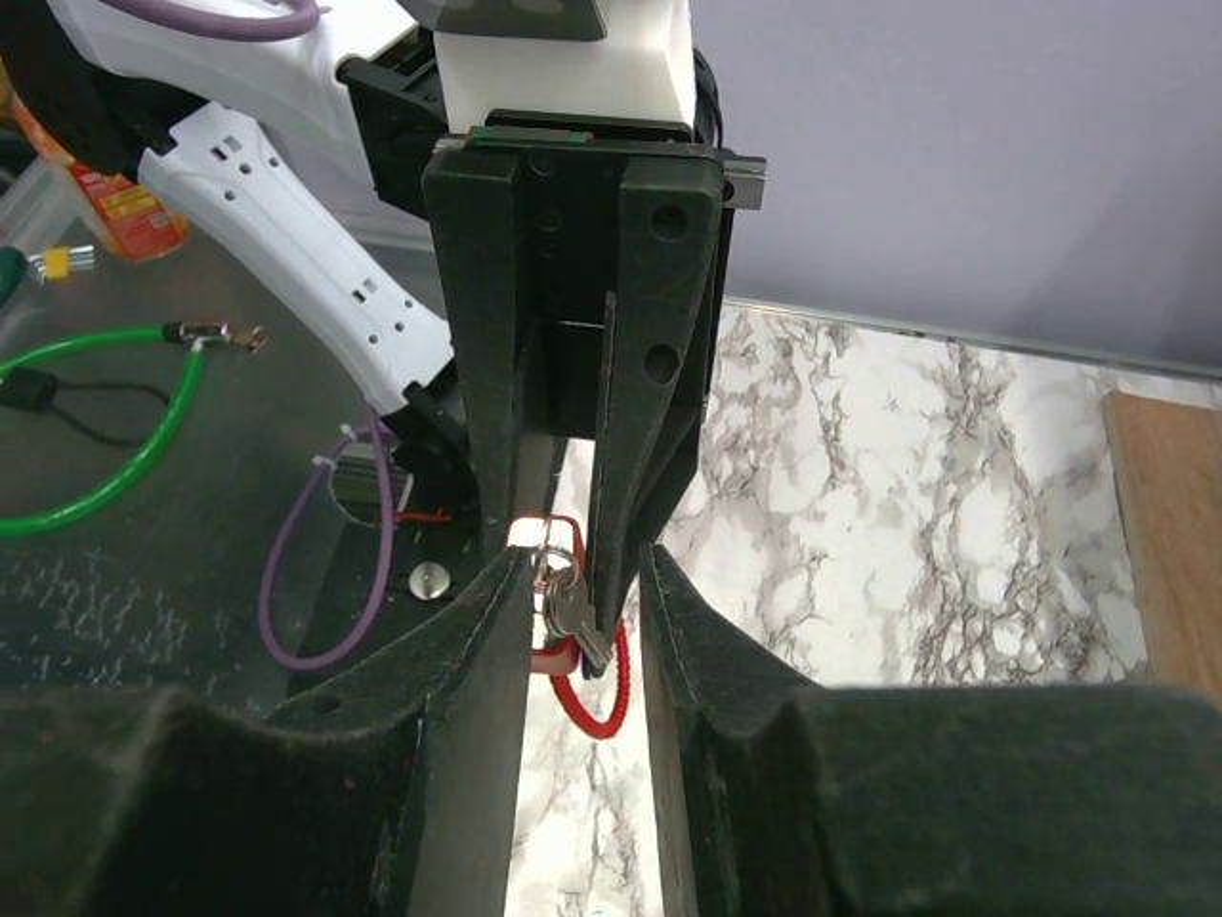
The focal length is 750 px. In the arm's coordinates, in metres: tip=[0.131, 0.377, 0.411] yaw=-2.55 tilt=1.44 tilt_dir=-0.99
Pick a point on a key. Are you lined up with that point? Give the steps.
Key: pixel (566, 606)
Going straight down, the gripper lands at: (581, 616)
Gap right in the picture ~ -0.003 m
Gap up in the picture ~ 0.001 m
Picture right, in the arm's axes = (cos(yaw), sin(yaw)) = (cos(-2.55), sin(-2.55)) = (-0.830, -0.558)
Picture up, in the arm's axes = (-sin(yaw), cos(yaw)) = (0.558, -0.830)
Move = gap right * picture right + gap up * picture up = -0.003 * (-0.830, -0.558) + 0.001 * (0.558, -0.830) = (0.003, 0.001) m
New position = tip + move = (0.131, 0.377) + (0.003, 0.001) = (0.134, 0.378) m
Distance to move = sqrt(0.003**2 + 0.001**2) = 0.003 m
Lined up (within 0.02 m)? 0.003 < 0.02, so yes
